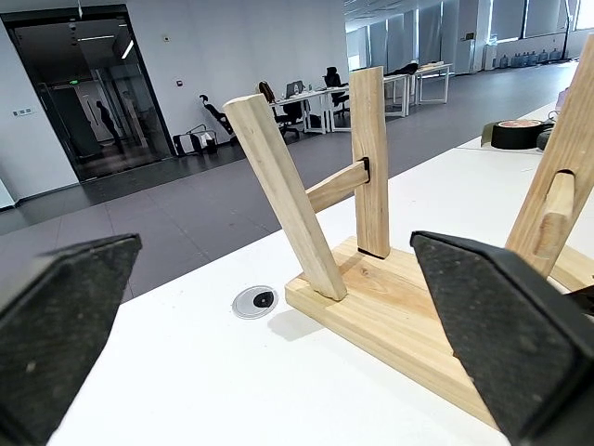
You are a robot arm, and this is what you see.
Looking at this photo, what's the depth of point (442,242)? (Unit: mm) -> 80 millimetres
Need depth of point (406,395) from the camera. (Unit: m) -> 0.230 metres
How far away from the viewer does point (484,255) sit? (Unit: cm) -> 6.4 centimetres
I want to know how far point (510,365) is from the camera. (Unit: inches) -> 2.2 inches
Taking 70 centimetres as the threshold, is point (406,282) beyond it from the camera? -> no
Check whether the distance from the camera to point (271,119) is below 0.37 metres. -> yes
